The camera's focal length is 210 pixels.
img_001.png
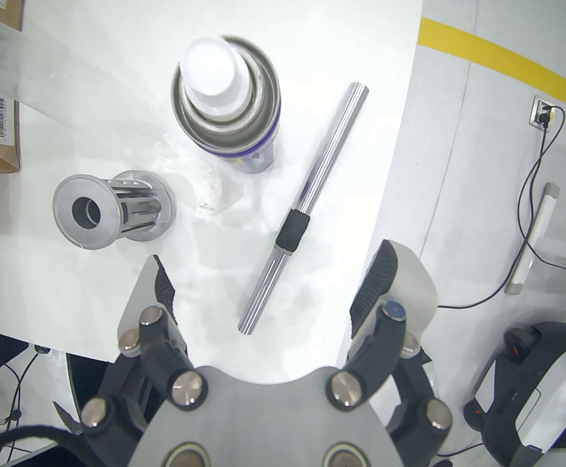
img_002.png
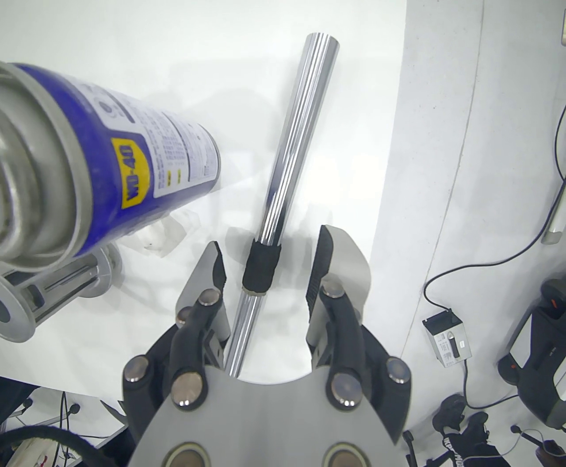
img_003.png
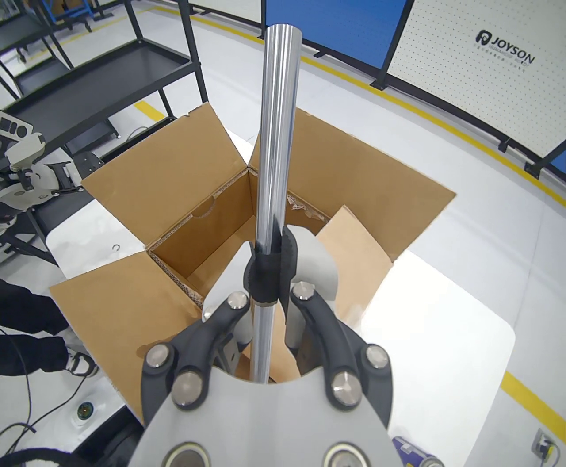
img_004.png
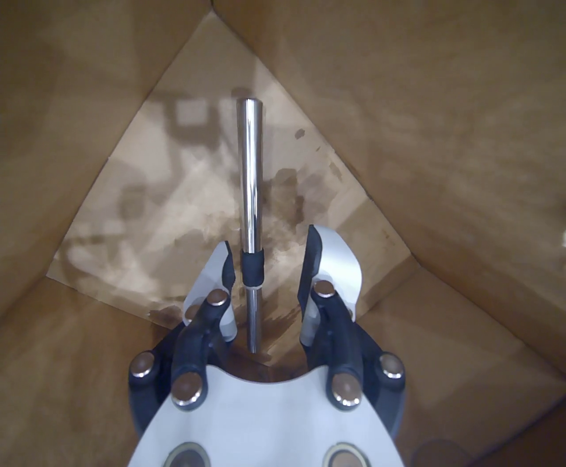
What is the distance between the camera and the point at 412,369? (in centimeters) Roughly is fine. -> 19 cm, roughly.
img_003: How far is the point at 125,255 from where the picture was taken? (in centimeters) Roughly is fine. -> The depth is 49 cm.
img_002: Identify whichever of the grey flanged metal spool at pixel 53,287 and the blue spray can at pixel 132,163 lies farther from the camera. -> Looks like the grey flanged metal spool.
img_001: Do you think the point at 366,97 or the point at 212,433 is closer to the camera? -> The point at 212,433 is closest.
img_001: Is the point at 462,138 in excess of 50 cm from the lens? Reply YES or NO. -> YES
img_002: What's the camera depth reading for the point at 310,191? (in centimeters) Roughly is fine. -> It's 13 cm away.
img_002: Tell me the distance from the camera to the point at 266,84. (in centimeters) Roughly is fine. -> Estimated at 11 cm.
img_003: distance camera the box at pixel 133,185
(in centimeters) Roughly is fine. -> That's 30 cm.
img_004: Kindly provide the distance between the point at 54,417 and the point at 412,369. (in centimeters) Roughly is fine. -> I'd say 26 cm.
